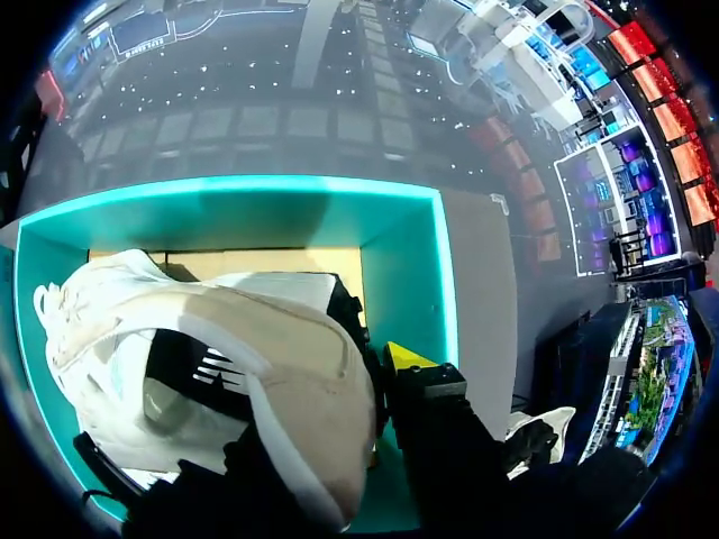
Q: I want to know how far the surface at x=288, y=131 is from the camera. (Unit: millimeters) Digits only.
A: 259
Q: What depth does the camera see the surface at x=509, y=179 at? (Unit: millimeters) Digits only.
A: 403
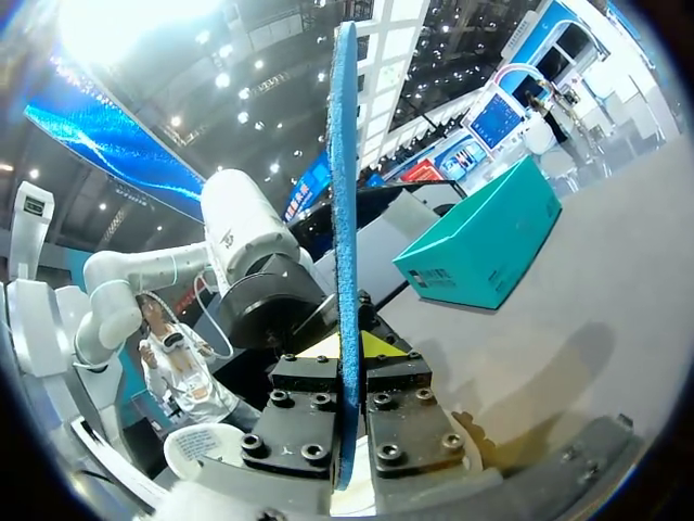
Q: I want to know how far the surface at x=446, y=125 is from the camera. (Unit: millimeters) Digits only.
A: 6649
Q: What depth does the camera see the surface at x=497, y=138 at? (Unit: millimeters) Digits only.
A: 5017
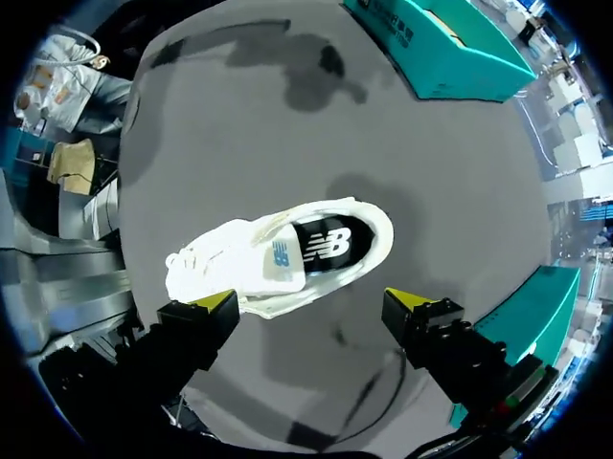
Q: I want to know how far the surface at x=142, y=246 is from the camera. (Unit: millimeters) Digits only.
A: 272
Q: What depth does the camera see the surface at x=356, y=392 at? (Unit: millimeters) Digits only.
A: 246
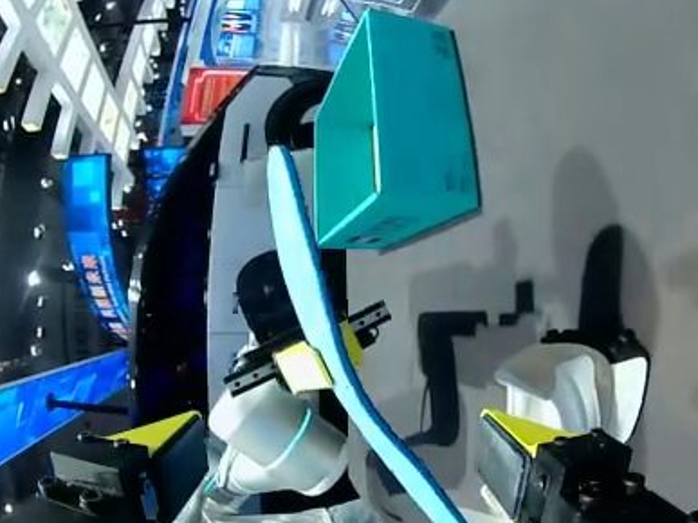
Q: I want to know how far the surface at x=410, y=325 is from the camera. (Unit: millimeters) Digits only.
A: 660
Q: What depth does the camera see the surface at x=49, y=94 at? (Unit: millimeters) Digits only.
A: 4367
